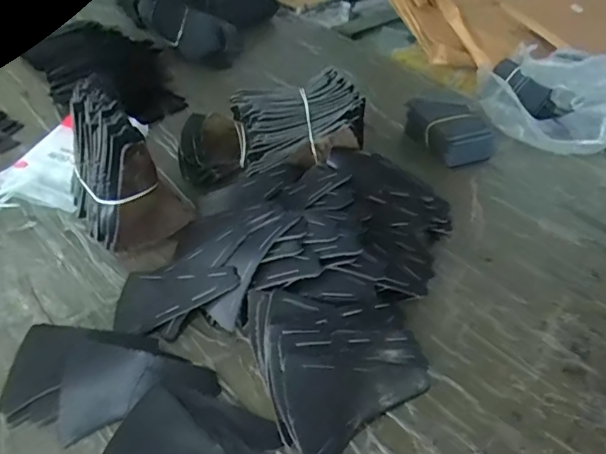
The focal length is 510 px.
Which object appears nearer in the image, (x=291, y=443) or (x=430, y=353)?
(x=291, y=443)

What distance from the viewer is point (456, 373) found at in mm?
444

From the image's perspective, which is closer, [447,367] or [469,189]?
[447,367]

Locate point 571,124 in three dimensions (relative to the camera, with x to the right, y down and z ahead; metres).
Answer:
(0.356, -0.136, 0.679)

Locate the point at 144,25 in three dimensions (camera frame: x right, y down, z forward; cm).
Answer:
(-27.6, -35.1, 89.0)

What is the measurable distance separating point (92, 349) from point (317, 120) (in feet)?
1.129

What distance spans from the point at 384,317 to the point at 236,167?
0.889 ft

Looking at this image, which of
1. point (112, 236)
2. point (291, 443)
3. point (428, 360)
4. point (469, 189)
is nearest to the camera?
point (291, 443)

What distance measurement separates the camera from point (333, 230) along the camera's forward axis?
46.2 cm

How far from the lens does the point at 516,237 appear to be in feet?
1.879

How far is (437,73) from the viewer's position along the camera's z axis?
861 millimetres

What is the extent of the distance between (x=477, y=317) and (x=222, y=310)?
0.241m

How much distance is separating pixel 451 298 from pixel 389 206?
0.368 feet

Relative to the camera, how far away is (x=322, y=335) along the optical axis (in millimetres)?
429

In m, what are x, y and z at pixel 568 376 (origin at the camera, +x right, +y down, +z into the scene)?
(0.232, 0.131, 0.448)

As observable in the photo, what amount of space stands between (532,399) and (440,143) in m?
0.336

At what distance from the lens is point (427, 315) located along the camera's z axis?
1.597 ft

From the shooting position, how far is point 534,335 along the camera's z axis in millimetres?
474

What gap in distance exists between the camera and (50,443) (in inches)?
15.40

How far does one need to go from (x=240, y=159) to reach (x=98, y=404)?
31.7cm

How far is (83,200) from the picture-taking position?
550 millimetres

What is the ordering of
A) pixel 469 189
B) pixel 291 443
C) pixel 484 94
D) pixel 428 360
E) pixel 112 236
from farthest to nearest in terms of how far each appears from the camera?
pixel 484 94 → pixel 469 189 → pixel 112 236 → pixel 428 360 → pixel 291 443

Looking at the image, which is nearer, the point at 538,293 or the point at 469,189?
the point at 538,293
